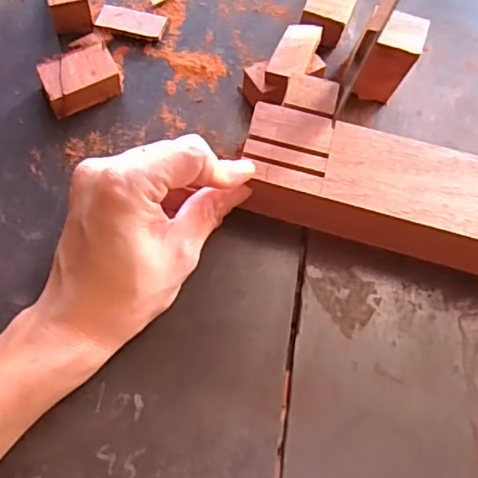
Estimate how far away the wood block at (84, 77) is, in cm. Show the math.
Edges: (44, 94), (118, 64)
True size ≈ 5.4 cm
Size in the image = sqrt((118 - 44)^2 + (94 - 64)^2) = 80 px
Focal length ≈ 570 px
Depth = focal length * true size / size in the image = 570 * 5.4 / 80 = 38.5 cm
